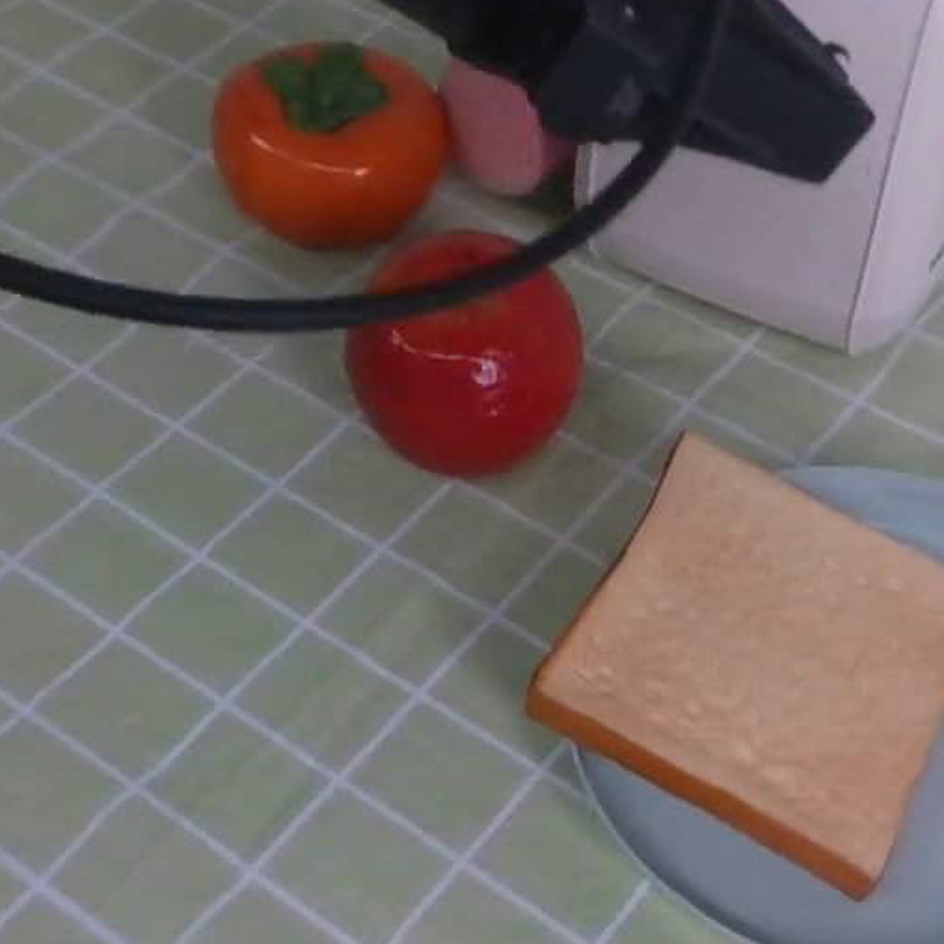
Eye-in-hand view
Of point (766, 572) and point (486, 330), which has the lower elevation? It's point (766, 572).
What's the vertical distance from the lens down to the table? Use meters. It's 0.445 m up.
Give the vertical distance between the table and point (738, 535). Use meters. It's 0.045 m up.
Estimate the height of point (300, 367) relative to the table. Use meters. It's 0.000 m up.
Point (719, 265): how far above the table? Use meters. It's 0.042 m up.
